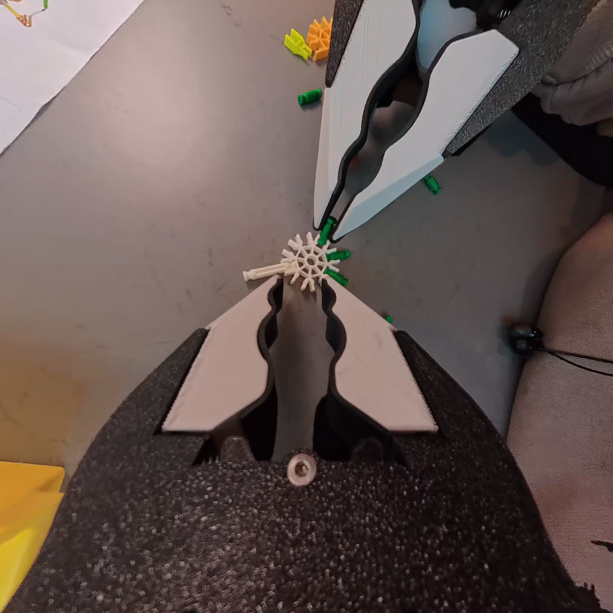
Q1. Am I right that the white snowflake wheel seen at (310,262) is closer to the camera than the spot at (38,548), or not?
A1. no

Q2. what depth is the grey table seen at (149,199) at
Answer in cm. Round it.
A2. ~15cm

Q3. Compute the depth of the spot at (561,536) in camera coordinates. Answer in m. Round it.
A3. ~0.15m

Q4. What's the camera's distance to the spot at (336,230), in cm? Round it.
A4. ~15cm

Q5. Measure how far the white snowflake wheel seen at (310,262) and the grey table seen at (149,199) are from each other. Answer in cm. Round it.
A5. ~10cm

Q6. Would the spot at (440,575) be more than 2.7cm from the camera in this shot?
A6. yes

